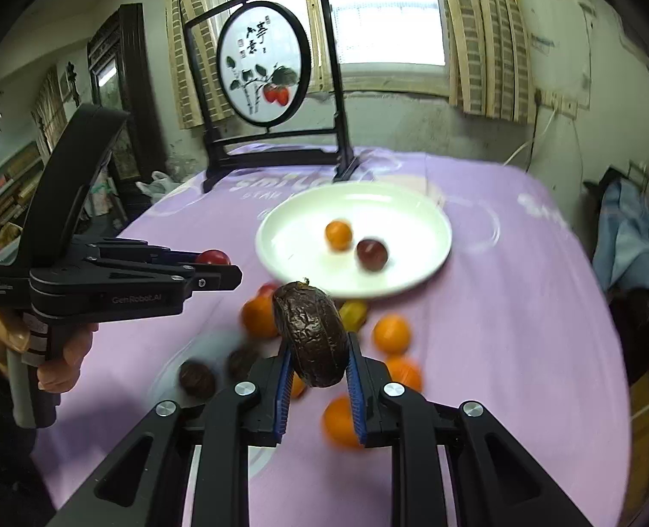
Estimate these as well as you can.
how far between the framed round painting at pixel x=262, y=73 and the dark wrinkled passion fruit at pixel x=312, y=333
548 mm.
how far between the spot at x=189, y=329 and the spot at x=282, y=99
441 mm.
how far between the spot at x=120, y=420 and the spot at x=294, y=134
567 mm.
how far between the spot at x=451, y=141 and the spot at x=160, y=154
1665 mm.
